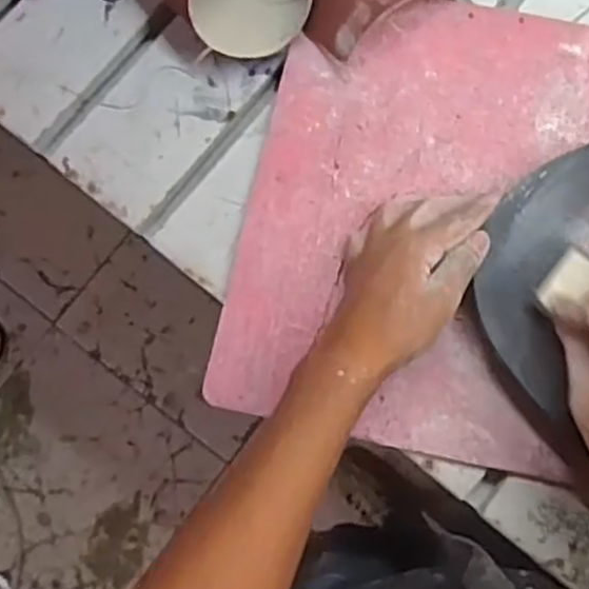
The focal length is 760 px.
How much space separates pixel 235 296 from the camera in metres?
0.562

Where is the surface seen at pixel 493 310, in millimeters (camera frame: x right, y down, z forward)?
(134, 10, 497)

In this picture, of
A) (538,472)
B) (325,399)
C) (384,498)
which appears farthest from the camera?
(384,498)

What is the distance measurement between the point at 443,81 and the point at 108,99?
0.844 feet

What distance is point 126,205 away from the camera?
0.589 m

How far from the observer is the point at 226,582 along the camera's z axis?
392 mm

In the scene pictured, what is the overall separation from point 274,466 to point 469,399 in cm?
17.0

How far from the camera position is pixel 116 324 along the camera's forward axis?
141.8 centimetres

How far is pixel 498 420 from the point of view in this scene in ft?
1.732

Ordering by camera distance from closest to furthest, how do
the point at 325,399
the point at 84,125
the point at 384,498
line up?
the point at 325,399
the point at 84,125
the point at 384,498

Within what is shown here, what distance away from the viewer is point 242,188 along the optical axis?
578 mm

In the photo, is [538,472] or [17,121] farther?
[17,121]

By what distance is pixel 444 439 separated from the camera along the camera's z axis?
0.532 metres

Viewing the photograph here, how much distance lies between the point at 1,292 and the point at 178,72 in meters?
0.968

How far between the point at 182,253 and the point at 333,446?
8.28 inches

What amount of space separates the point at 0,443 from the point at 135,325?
295 millimetres

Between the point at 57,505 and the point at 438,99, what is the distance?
1103mm

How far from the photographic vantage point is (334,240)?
1.827 ft

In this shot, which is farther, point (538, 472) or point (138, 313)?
point (138, 313)

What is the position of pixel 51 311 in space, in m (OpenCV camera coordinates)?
(-0.420, 0.022, 1.440)

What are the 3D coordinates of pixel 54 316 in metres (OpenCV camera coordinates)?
(-0.414, 0.031, 1.441)

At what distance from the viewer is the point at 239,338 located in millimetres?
560
